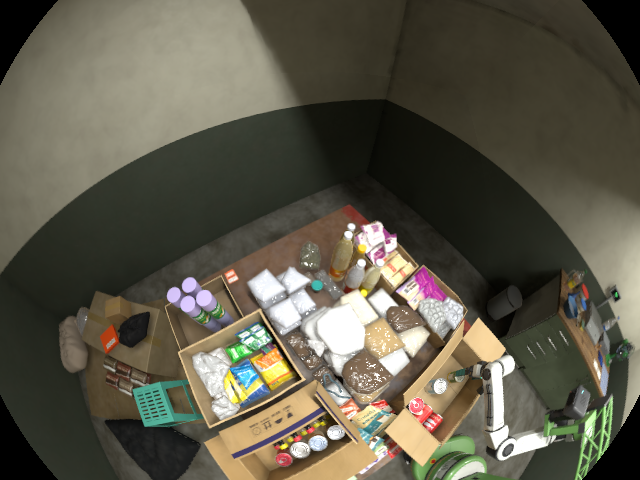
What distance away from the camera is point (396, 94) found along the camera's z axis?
186.0 centimetres

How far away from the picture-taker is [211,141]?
4.220 ft

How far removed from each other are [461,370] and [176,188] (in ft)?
6.693

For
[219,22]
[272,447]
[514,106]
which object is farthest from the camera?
[514,106]

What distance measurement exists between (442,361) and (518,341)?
5.100 feet

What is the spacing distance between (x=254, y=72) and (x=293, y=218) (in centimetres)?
146.3

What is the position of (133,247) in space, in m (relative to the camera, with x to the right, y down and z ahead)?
(-1.589, 0.064, 1.338)

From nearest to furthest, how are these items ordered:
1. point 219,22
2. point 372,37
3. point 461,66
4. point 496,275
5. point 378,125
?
point 219,22
point 461,66
point 372,37
point 496,275
point 378,125

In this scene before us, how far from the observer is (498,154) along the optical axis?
1.322 metres

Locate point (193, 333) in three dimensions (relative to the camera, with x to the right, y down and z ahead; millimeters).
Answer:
(-570, 421, 784)

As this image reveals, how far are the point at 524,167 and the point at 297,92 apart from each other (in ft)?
6.616

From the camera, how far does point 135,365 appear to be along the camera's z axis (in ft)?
2.710

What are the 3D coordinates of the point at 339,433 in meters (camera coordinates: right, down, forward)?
(0.069, 0.680, 0.533)

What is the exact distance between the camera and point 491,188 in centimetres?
152.7

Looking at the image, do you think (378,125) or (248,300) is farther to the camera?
(378,125)

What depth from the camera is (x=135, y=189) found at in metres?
1.089

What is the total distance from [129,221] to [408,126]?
278.6cm

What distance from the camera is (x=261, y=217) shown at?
2198mm

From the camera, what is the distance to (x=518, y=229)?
141.7 cm

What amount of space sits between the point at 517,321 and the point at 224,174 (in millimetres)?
3048

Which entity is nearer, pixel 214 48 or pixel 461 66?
pixel 214 48

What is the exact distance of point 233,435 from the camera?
1.417 ft

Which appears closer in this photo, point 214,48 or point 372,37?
point 214,48
